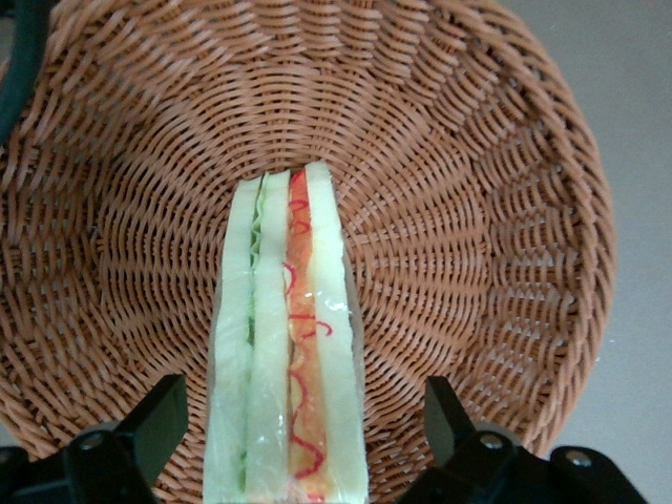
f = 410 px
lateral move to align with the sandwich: Left 0.006 m.
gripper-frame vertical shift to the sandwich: Up 0.025 m.
